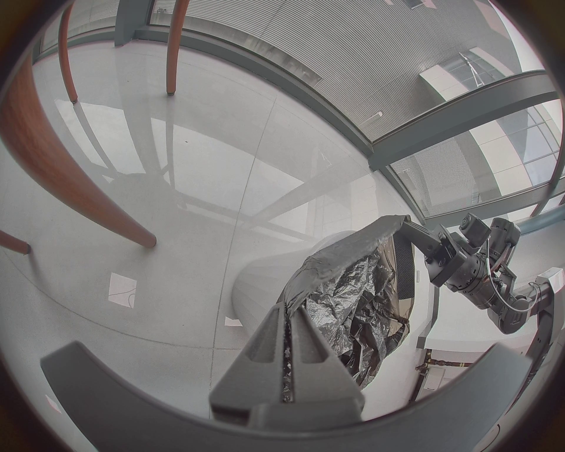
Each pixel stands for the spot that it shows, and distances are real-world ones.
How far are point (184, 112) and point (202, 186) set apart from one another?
21.9 centimetres

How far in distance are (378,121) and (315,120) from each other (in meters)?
0.41

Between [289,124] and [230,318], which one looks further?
[289,124]

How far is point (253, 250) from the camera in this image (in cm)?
34.7

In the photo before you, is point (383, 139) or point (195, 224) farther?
point (383, 139)

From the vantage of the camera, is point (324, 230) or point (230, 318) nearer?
point (230, 318)

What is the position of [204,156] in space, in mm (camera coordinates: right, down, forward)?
(-183, -163, 313)

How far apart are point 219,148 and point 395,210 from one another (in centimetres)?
119.0

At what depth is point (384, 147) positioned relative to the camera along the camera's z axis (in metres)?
0.73

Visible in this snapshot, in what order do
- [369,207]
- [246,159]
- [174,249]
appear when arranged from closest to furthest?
[174,249] → [246,159] → [369,207]

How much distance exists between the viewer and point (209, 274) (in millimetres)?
292

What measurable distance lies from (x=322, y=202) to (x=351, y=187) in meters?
0.23

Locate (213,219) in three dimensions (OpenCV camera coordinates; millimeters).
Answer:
(-149, -14, 310)

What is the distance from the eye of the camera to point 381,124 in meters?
0.68

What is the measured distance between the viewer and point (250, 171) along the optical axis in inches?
14.93

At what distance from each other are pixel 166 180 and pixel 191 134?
13.1cm

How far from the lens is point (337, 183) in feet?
1.96

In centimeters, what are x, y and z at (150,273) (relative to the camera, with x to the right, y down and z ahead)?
(-25.7, 9.1, 22.7)

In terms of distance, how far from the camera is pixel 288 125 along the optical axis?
1.662 feet

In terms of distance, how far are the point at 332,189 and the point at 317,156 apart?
0.14 m

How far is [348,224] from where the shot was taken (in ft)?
1.93

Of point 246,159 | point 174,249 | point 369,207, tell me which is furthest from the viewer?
point 369,207

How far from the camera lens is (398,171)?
0.99 metres
